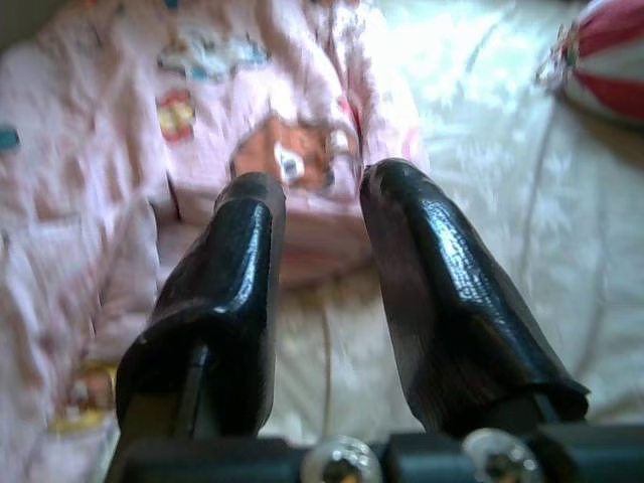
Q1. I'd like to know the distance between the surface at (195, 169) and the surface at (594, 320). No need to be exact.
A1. Approximately 507 millimetres

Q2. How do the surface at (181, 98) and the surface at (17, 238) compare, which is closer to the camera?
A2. The surface at (17, 238)

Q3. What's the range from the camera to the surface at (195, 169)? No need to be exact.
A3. Approximately 540 millimetres

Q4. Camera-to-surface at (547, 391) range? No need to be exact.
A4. Approximately 65 millimetres

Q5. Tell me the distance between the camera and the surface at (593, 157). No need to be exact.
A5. Approximately 606 millimetres

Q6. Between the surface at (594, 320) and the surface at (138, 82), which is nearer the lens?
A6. The surface at (594, 320)

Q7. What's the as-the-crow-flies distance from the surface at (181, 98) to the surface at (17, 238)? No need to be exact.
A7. Approximately 346 millimetres

